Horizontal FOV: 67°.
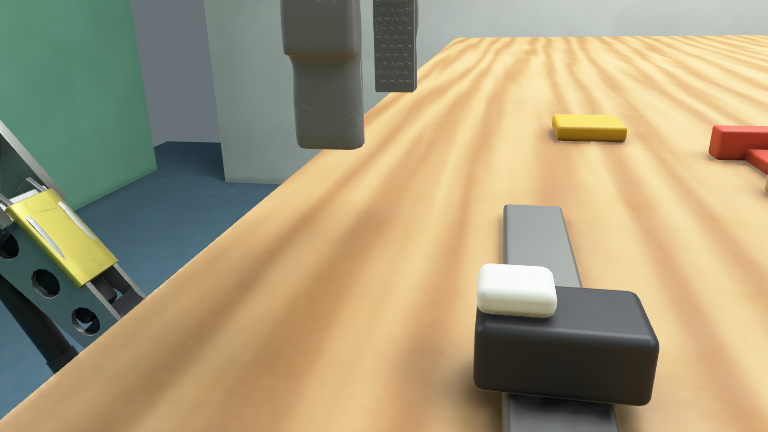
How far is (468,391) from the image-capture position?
0.530 ft

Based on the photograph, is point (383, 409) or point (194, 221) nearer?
point (383, 409)

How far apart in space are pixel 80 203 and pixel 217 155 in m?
0.971

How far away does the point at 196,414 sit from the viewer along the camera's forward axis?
0.155m

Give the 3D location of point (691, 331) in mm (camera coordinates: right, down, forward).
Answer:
(100, 37, 188)

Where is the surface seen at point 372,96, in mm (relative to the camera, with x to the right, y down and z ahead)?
(-52, -541, 2627)

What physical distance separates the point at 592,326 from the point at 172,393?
115mm

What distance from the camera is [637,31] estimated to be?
7.647 feet

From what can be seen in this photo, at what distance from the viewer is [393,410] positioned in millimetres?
155

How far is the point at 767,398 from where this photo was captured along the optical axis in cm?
15.6

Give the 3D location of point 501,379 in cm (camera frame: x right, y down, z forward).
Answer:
(3.0, 4.2, 14.8)

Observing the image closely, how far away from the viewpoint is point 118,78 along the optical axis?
2.807 metres

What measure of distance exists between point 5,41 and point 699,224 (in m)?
2.528

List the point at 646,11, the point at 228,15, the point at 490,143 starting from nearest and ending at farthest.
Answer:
the point at 490,143 → the point at 646,11 → the point at 228,15

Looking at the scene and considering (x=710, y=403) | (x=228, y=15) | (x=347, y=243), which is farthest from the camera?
(x=228, y=15)

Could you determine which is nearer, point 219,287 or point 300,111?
point 300,111

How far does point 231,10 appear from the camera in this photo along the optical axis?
8.576ft

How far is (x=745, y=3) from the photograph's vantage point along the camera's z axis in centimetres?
222.6

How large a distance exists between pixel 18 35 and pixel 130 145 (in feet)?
2.600

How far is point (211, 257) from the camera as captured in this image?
25.0 cm

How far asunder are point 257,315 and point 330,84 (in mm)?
85

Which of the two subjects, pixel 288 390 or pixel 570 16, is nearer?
pixel 288 390
